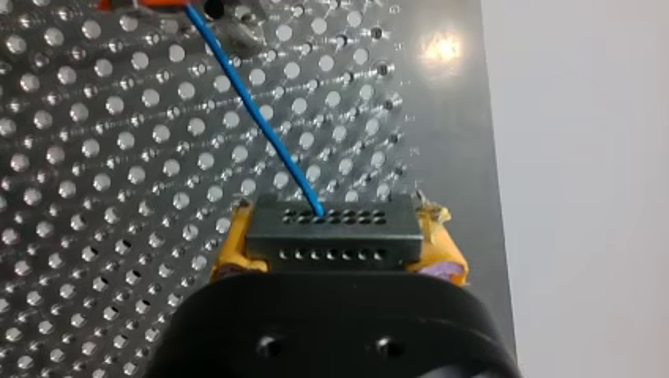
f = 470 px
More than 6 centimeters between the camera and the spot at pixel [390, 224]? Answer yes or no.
Yes.
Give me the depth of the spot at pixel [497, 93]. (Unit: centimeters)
About 32.5 centimeters from the camera.
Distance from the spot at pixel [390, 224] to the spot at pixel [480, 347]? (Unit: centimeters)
Estimated: 5.0 centimeters.
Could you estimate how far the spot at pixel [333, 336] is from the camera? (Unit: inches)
About 3.0 inches from the camera.
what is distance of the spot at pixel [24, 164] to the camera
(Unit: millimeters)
It's roughly 265 millimeters from the lens.
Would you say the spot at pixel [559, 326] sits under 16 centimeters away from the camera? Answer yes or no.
No.
